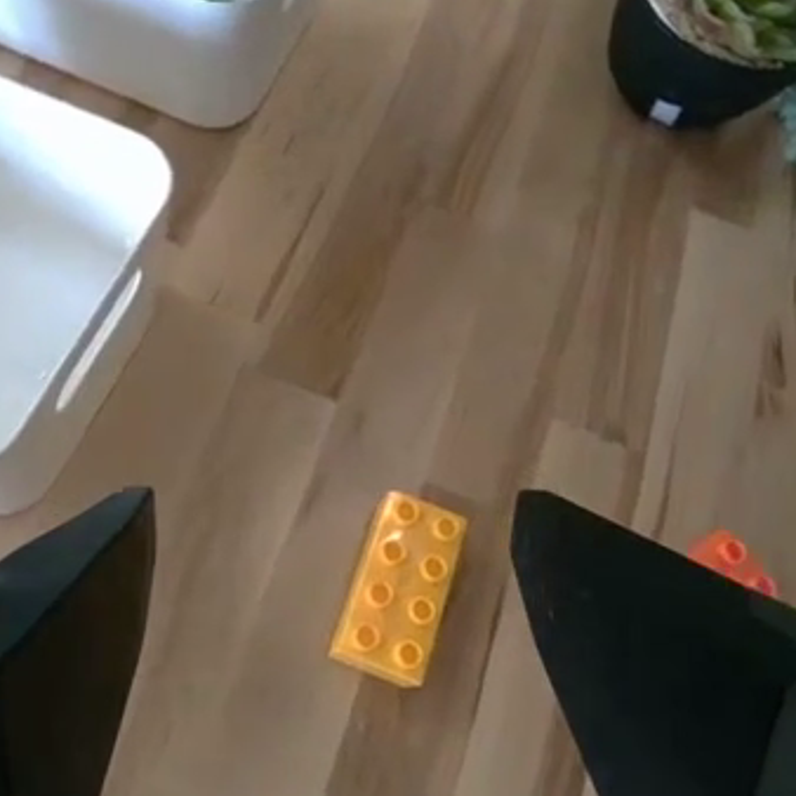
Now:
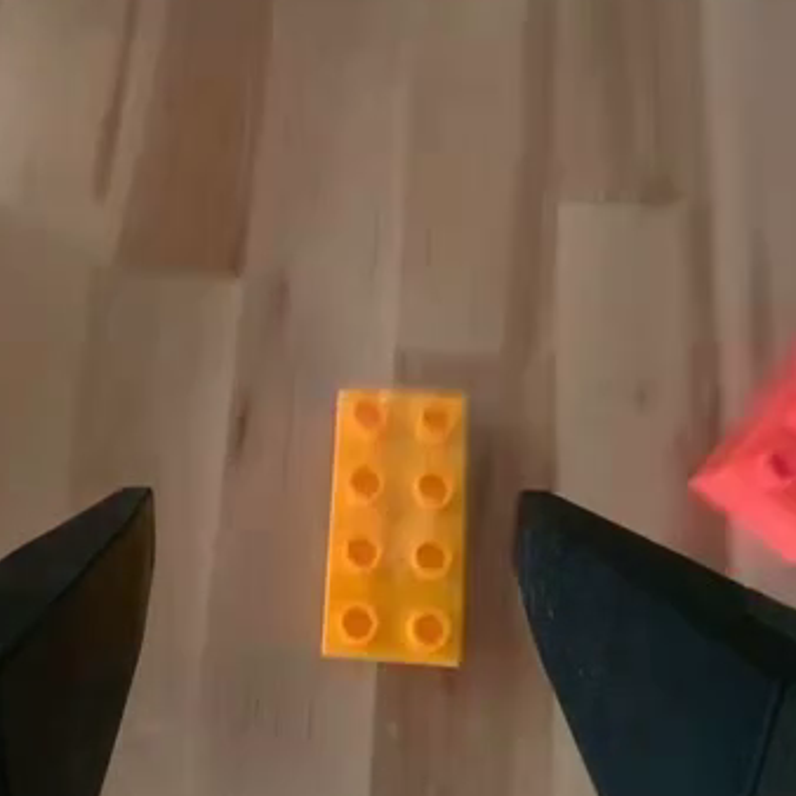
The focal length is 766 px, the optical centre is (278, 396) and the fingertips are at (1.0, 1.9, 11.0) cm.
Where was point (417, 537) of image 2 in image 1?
[416, 595]
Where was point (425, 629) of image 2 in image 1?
[406, 654]
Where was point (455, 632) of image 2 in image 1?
[424, 662]
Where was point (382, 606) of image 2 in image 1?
[384, 631]
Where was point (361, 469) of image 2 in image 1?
[392, 542]
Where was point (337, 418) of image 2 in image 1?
[385, 506]
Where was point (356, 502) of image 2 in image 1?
[384, 562]
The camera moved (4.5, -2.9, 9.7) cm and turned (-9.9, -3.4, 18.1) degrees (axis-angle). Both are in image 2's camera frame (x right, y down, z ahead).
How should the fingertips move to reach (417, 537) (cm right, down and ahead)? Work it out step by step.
In image 1: (416, 595)
Lens distortion: small
Without the rotation = (416, 595) rotated by (9.9, 3.4, -18.1) degrees = (493, 404)
Parallax in y = 404 − 537 = -133 px
Pixels from centre = 404 − 396 = 8 px
Depth = (focal length × move down − pixels from centre × move ahead) ÷ parallax = (766 × (-2.9) − 8 × 9.7) ÷ (-133) = (-2221.4 − 77.6) ÷ (-133) = -2299 ÷ (-133) = 17.3 cm
Right of the camera = (x − centre x) × depth ÷ focal length = (417 − 278) × 17.3 ÷ 766 = 3.1 cm
Down from the camera = (y − centre y) × depth ÷ focal length = (537 − 396) × 17.3 ÷ 766 = 3.2 cm
Offset = (right, down, depth) − fingertips = (3.1, 3.2, 17.3) − (1.0, 1.9, 11.0) = (2.1, 1.3, 6.3) cm
Is that point where the fingertips would close? no
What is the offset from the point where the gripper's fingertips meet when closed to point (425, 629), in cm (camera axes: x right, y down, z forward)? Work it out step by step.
In image 1: (406, 654)
Lens distortion: small
Without the rotation = (406, 654) rotated by (9.9, 3.4, -18.1) degrees = (499, 461)
Parallax in y = 461 − 629 = -168 px
Pixels from centre = 461 − 396 = 65 px
Depth = (focal length × move down − pixels from centre × move ahead) ÷ parallax = (766 × (-2.9) − 65 × 9.7) ÷ (-168) = (-2221.4 − 630.5) ÷ (-168) = -2851.9 ÷ (-168) = 17.0 cm
Right of the camera = (x − centre x) × depth ÷ focal length = (425 − 278) × 17.0 ÷ 766 = 3.3 cm
Down from the camera = (y − centre y) × depth ÷ focal length = (629 − 396) × 17.0 ÷ 766 = 5.2 cm
Offset = (right, down, depth) − fingertips = (3.3, 5.2, 17.0) − (1.0, 1.9, 11.0) = (2.3, 3.3, 6.0) cm
Is that point where the fingertips would close? no
